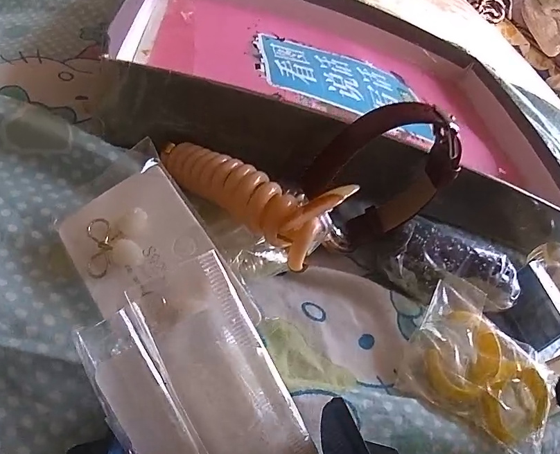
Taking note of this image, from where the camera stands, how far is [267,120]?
16.4 cm

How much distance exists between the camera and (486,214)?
0.217 metres

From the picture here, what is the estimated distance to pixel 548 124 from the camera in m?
0.517

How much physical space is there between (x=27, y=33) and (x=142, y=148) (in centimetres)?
13.9

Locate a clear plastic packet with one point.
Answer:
(211, 412)

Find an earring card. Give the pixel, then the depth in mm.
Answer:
(128, 247), 123 mm

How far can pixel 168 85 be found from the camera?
14.9 centimetres

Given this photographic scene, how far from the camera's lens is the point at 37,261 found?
124mm

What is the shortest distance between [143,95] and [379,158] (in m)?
0.100

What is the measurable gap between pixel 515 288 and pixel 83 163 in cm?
19.7

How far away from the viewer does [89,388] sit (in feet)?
0.359

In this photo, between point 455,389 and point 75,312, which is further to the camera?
point 455,389

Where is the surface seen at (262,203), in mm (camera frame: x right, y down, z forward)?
(-6, -7, 137)

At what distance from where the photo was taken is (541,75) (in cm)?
155.2

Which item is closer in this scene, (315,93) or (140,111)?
(140,111)

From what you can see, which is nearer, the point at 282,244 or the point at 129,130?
the point at 282,244

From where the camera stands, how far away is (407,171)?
190 mm

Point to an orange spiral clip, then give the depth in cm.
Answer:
[231,177], 14.4 cm

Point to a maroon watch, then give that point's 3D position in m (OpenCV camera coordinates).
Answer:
[405,170], at (0.057, -0.027, 0.189)

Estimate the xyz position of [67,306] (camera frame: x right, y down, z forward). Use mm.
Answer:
(-66, 23, 120)

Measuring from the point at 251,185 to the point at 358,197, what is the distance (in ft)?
0.258
